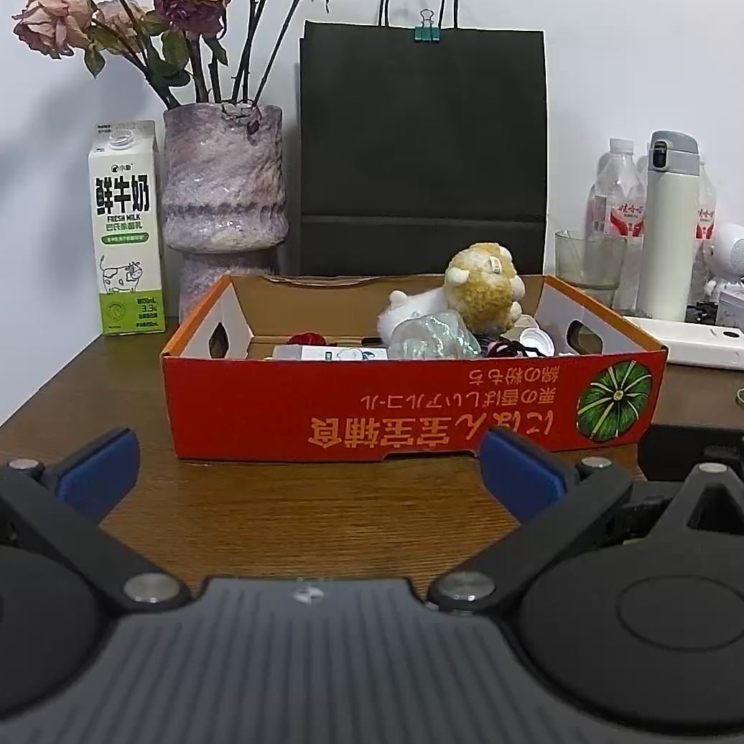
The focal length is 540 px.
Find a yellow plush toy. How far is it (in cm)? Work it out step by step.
Position in the image: (481, 283)
Edges: (449, 305), (518, 275)
Span in the image = √((518 - 449)² + (305 - 275)²) = 75 px
Physical span ≈ 5.7 cm
Distance = focal length · physical span / span in the image = 540 · 5.7 / 75 = 41.0 cm
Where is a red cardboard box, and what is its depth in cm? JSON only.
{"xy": [238, 403], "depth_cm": 31.3}
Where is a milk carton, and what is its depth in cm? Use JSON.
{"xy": [122, 160], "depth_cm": 53.0}
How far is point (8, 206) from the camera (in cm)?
64.9
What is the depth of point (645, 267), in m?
0.519
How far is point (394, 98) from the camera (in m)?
0.508
